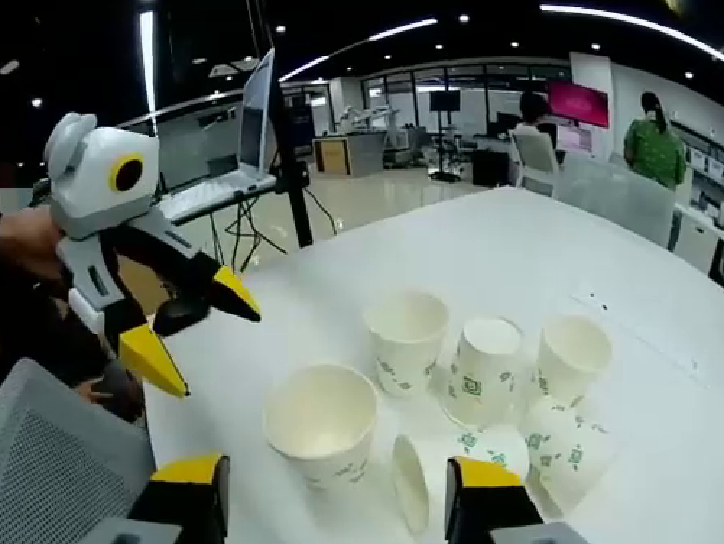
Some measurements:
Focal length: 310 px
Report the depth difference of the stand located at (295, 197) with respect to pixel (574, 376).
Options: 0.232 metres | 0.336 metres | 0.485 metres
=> 0.485 metres
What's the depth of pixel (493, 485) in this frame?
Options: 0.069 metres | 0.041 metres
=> 0.069 metres
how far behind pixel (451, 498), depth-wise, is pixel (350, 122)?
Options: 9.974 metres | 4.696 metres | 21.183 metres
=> 4.696 metres
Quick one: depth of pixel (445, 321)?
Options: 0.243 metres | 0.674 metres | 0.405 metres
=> 0.243 metres
